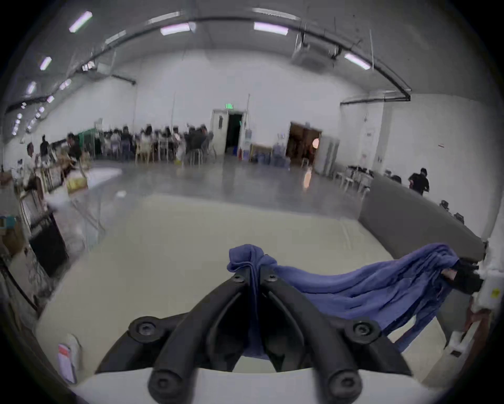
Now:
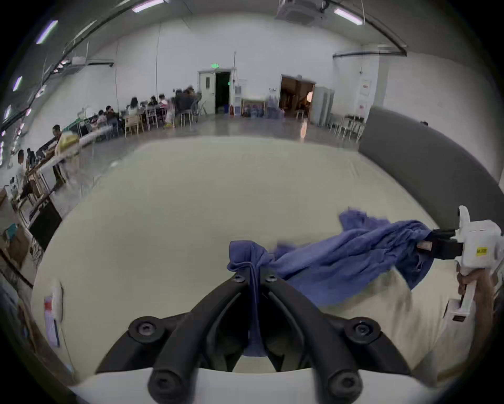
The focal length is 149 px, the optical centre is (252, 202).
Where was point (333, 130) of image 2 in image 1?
[336, 180]
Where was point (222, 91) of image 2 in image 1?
[233, 132]
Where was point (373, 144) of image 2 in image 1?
[373, 214]
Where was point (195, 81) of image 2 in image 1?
[209, 119]
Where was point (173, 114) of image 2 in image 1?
[184, 151]
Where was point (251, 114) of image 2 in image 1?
[258, 160]
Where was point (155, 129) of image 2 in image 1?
[165, 162]
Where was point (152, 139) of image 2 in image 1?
[161, 173]
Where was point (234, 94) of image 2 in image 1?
[244, 138]
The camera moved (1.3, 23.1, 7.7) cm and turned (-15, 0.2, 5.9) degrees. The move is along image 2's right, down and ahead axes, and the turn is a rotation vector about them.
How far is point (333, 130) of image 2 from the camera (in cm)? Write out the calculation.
Match in image 1: (336, 180)
Lens distortion: too large to triangulate
Estimated depth ≈ 528.8 cm
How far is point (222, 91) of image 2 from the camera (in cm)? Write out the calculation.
Match in image 1: (233, 132)
Lens distortion: too large to triangulate
Estimated depth ≈ 535.0 cm
